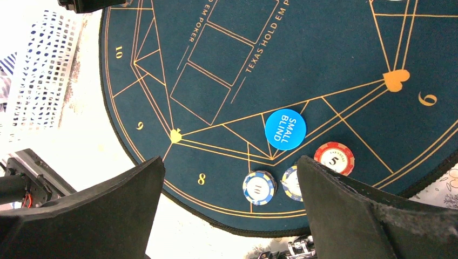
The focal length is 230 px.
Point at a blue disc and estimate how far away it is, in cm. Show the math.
Pixel: (285, 129)
Edge pixels: (264, 129), (306, 129)
Apparent span = 306 - 264 = 42 px
Actual span ≈ 5.0 cm
Depth = focal length · actual span / apparent span = 230 · 5.0 / 42 = 27.4 cm
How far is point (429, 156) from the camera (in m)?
0.225
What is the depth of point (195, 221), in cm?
35.1
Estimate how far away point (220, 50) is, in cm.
32.9
